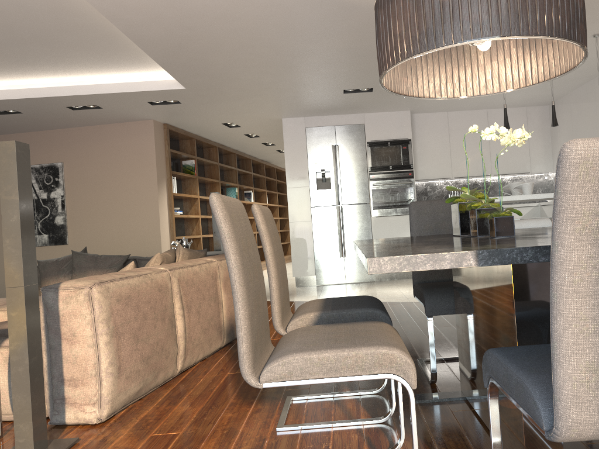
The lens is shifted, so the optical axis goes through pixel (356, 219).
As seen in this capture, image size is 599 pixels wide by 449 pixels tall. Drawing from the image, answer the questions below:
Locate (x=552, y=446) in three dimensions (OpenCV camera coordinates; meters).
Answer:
(0.60, 0.70, 1.59)

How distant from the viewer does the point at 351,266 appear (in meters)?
7.59

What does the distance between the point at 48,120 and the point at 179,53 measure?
3234 mm

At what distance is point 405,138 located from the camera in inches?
300

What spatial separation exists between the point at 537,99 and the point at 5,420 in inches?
283

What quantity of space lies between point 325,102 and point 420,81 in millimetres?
4797

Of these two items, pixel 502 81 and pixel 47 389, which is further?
pixel 47 389

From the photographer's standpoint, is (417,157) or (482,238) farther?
(417,157)

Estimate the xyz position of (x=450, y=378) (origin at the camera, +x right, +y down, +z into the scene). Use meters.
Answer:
(0.50, 0.84, 2.72)

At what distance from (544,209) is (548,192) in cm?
89

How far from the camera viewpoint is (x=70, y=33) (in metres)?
4.50

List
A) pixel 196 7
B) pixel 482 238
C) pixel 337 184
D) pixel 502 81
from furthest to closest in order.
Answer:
pixel 337 184, pixel 196 7, pixel 502 81, pixel 482 238

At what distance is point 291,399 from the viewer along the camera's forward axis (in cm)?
251

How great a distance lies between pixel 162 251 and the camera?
7119mm

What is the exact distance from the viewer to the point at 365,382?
2.75 m

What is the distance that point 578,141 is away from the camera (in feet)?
2.94

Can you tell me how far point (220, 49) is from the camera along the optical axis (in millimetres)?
4606

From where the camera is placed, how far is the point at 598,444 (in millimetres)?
1837

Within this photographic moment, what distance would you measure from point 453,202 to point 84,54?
437cm

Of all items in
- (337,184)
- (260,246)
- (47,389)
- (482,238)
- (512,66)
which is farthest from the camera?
(260,246)

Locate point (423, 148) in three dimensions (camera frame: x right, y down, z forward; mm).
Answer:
(1041, -1085, 7905)

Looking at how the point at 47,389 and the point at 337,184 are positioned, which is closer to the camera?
the point at 47,389

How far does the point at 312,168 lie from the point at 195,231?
2281 millimetres
